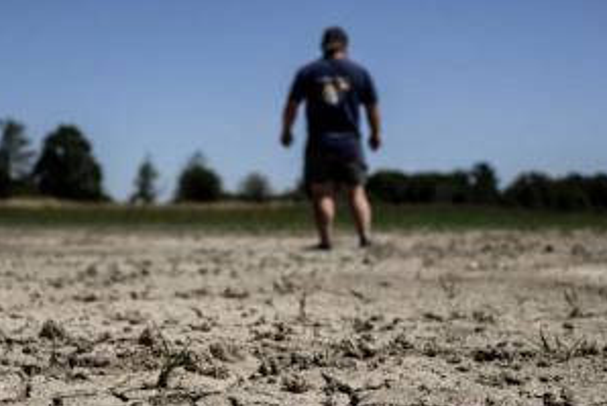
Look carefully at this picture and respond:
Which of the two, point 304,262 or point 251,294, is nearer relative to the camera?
point 251,294

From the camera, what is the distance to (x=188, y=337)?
9.45 ft

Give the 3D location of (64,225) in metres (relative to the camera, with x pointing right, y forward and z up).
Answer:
(-4.32, 14.50, -0.42)

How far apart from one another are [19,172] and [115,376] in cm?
7159

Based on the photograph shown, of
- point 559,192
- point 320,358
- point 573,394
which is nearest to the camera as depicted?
point 573,394

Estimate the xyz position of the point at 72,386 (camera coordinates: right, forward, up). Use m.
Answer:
(-0.64, 2.17, -0.50)

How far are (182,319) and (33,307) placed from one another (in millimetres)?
795

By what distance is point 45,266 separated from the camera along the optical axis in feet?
19.0

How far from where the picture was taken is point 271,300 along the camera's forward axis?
3860 millimetres

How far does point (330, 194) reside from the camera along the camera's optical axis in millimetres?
6872

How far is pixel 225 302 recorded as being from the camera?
12.5 feet

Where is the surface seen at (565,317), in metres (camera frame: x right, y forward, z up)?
(1.11, 3.34, -0.48)

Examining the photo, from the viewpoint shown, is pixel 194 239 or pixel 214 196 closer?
pixel 194 239

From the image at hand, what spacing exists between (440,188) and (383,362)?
4417 cm

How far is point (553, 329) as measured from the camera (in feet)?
9.97

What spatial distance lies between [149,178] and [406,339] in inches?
2829

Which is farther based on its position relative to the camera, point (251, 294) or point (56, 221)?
point (56, 221)

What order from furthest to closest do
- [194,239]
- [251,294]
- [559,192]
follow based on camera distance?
[559,192]
[194,239]
[251,294]

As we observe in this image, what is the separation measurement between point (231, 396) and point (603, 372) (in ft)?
3.63

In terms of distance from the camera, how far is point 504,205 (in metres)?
32.1

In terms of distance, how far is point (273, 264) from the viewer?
590 cm

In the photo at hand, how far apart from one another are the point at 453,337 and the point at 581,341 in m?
0.45

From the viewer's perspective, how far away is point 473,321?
128 inches
